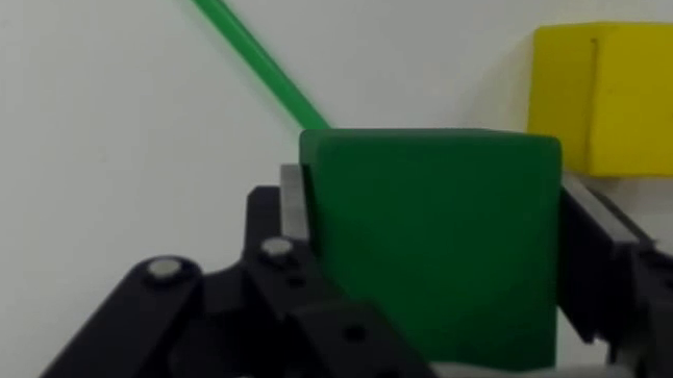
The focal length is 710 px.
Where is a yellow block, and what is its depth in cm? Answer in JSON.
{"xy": [634, 81], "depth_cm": 22.7}
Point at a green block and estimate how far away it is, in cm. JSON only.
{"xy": [435, 198], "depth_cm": 14.9}
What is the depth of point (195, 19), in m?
0.26
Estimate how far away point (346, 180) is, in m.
0.15
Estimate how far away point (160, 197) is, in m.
0.27
